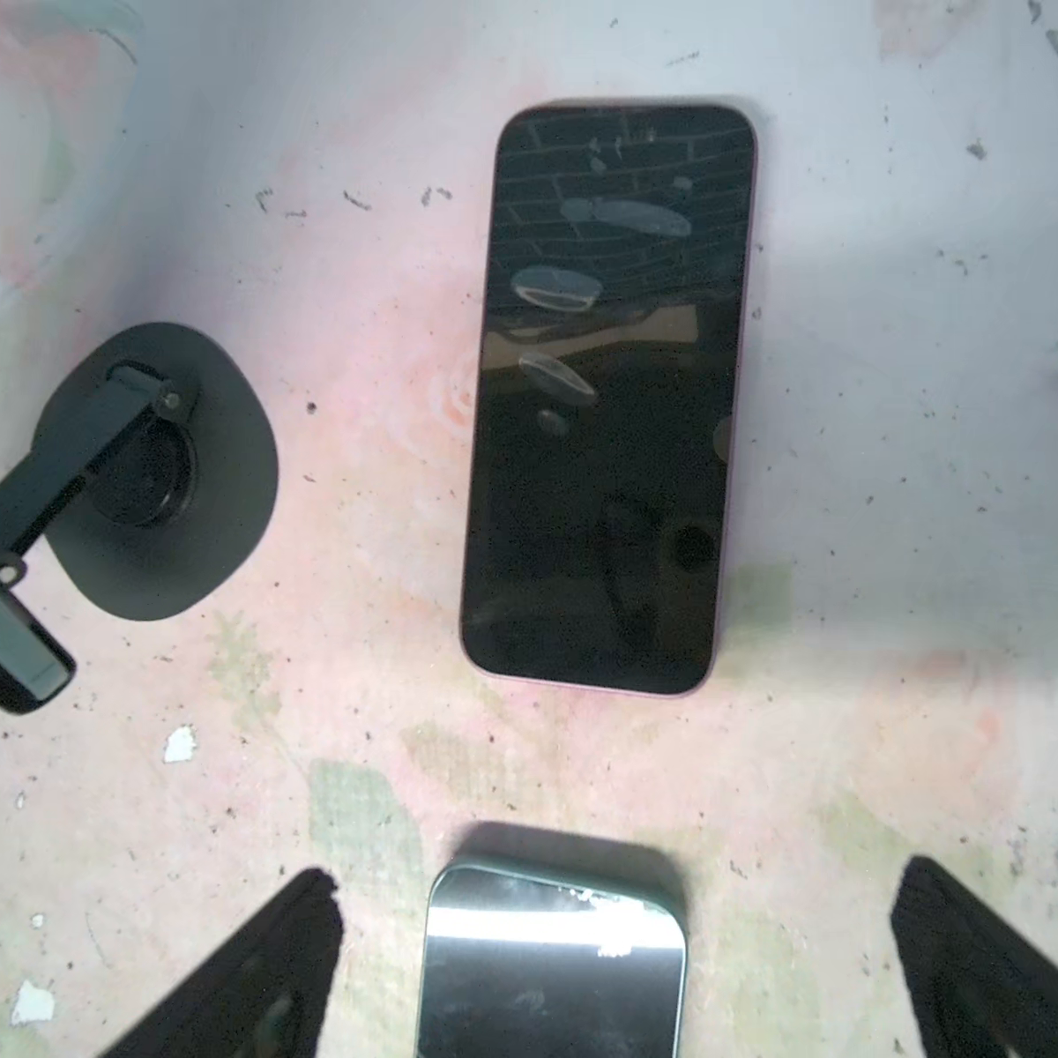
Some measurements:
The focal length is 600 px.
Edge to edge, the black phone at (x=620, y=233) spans 6.9 centimetres.
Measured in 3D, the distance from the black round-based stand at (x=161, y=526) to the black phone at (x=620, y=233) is 16.2 centimetres.
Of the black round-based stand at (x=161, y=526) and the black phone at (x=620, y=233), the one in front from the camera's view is the black phone.
